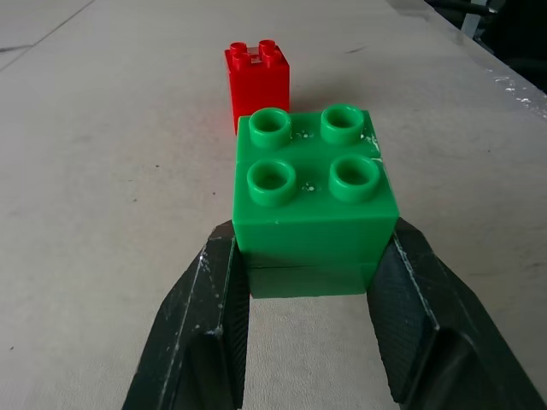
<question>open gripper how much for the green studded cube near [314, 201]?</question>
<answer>The green studded cube near [314, 201] is approximately 3.4 cm in width.</answer>
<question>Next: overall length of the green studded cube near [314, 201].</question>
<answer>The length of the green studded cube near [314, 201] is about 5.1 cm.</answer>
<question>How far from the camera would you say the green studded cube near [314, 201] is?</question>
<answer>The camera sees the green studded cube near [314, 201] at a depth of 7.2 cm.</answer>
